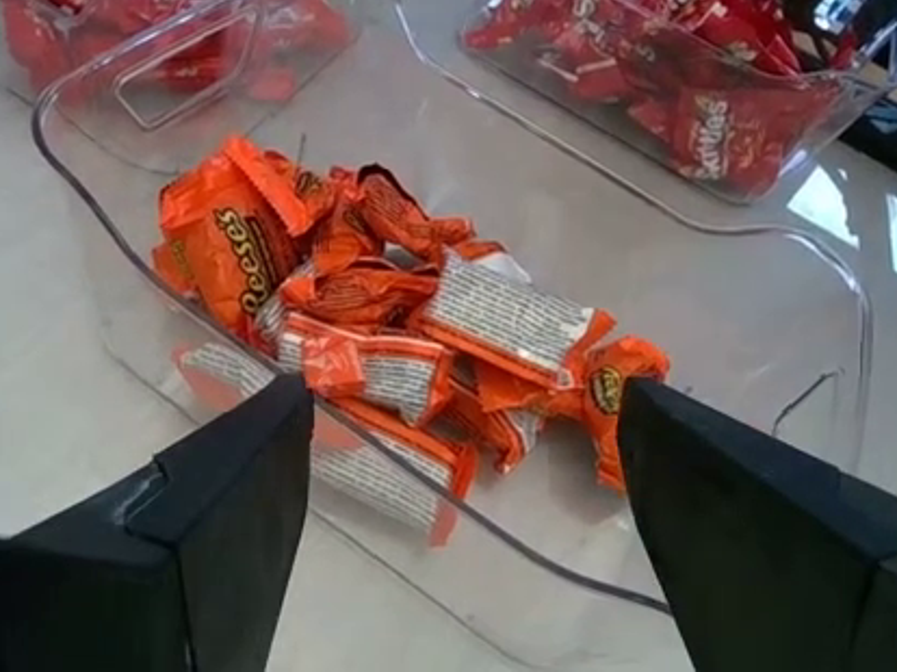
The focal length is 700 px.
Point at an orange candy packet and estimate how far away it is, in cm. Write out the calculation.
Position in the image: (228, 239)
Edges: (182, 174), (266, 298)
Size in the image = √((266 - 182)² + (298 - 174)²) = 150 px
True size ≈ 5.8 cm
Distance from the camera = focal length · true size / size in the image = 700 · 5.8 / 150 = 27.1 cm
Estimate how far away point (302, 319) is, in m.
0.270
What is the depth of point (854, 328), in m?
0.405
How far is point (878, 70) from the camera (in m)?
0.400
